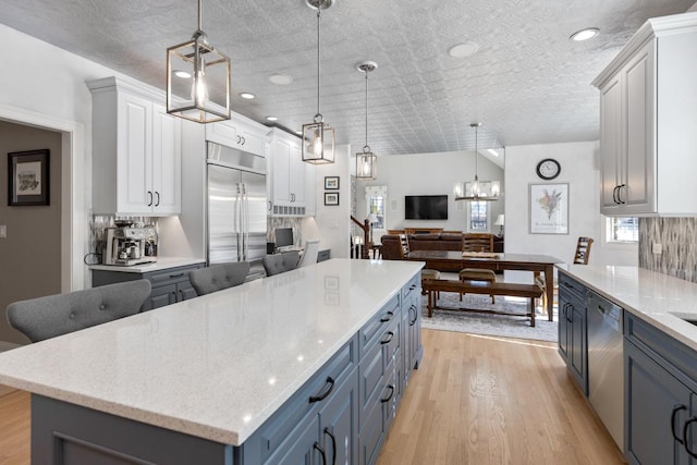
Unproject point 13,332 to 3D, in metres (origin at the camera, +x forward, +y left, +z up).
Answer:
(3.27, 2.98, -0.89)

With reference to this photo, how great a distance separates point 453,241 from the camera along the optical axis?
834cm

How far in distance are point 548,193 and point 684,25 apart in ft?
16.1

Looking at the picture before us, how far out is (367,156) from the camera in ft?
10.4

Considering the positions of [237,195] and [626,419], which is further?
[237,195]

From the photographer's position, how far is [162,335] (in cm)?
120

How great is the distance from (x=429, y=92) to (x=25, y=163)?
3.90m

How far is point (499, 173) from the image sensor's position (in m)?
12.0

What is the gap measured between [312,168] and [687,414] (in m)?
5.45

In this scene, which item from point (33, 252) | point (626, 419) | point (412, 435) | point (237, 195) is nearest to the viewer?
point (626, 419)

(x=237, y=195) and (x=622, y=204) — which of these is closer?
(x=622, y=204)

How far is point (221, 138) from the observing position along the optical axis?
4.02 m

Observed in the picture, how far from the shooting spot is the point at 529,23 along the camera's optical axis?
2525 millimetres

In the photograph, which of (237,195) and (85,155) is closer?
(85,155)

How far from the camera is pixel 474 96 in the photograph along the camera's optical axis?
13.1 feet

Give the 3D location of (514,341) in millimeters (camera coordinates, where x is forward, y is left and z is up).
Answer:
(3777, -1708, -1120)

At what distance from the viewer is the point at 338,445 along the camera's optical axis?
1221mm

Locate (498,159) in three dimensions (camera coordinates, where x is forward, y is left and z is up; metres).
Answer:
(11.02, -4.49, 2.19)

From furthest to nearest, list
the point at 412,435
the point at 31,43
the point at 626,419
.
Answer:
the point at 31,43 > the point at 412,435 > the point at 626,419

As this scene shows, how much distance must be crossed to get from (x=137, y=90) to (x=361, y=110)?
2383 mm

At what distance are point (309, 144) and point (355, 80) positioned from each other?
4.32ft

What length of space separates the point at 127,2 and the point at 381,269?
7.84 ft

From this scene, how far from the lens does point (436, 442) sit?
82.0 inches
